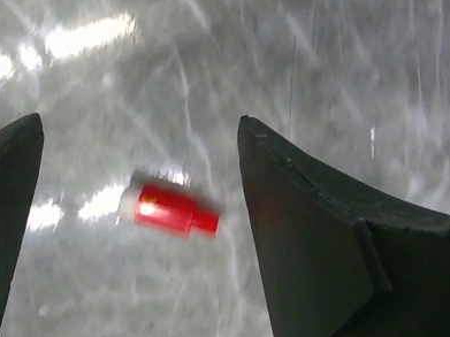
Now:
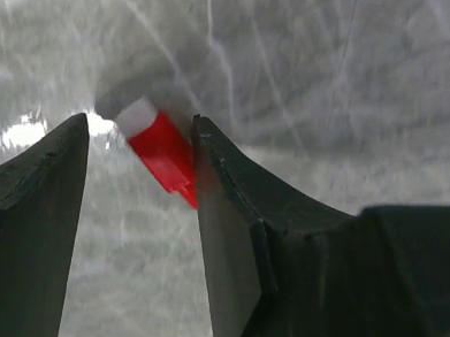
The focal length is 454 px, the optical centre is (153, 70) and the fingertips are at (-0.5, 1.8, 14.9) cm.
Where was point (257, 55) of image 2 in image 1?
[225, 143]
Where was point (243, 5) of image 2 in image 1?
[211, 106]
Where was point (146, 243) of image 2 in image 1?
[154, 303]
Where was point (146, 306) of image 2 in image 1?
out of view
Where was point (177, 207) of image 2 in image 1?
[177, 269]
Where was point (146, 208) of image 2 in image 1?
[152, 272]
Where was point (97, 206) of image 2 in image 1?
[111, 274]
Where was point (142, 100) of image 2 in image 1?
[142, 182]
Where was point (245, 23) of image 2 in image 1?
[214, 120]
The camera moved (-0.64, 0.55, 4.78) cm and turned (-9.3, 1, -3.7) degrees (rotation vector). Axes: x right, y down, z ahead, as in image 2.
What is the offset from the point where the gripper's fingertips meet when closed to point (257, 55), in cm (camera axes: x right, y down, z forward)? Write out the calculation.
Same point in image 1: (225, 143)
Lens distortion: small
Without the rotation = (225, 143) rotated by (9.3, -1, 3.7) degrees = (214, 73)
Parallax in x = 214 - 257 = -43 px
Pixels from centre = 214 - 153 = 61 px
Depth = (focal length * move right - pixels from centre * move ahead) / parallax = (454 * (-0.64) - 61 * 4.78) / (-43) = (-290.56 - 291.58) / (-43) = -582.14 / (-43) = 13.5 cm
Right of the camera = (x - centre x) * depth / focal length = (257 - 153) * 13.5 / 454 = 3.1 cm
Down from the camera = (y - centre y) * depth / focal length = (55 - 70) * 13.5 / 454 = -0.4 cm
Offset = (right, down, depth) - fingertips = (3.1, -0.4, 13.5) - (-0.5, 1.8, 14.9) = (3.6, -2.2, -1.4) cm
Would closing now pinch that exact spot? no
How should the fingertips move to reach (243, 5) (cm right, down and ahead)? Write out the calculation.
Same point in image 1: (211, 106)
Lens distortion: small
Without the rotation = (211, 106) rotated by (9.3, -1, 3.7) degrees = (203, 36)
Parallax in x = 203 - 243 = -40 px
Pixels from centre = 203 - 153 = 50 px
Depth = (focal length * move right - pixels from centre * move ahead) / parallax = (454 * (-0.64) - 50 * 4.78) / (-40) = (-290.56 - 239) / (-40) = -529.56 / (-40) = 13.2 cm
Right of the camera = (x - centre x) * depth / focal length = (243 - 153) * 13.2 / 454 = 2.6 cm
Down from the camera = (y - centre y) * depth / focal length = (5 - 70) * 13.2 / 454 = -1.9 cm
Offset = (right, down, depth) - fingertips = (2.6, -1.9, 13.2) - (-0.5, 1.8, 14.9) = (3.1, -3.7, -1.7) cm
Would closing now pinch that exact spot? no
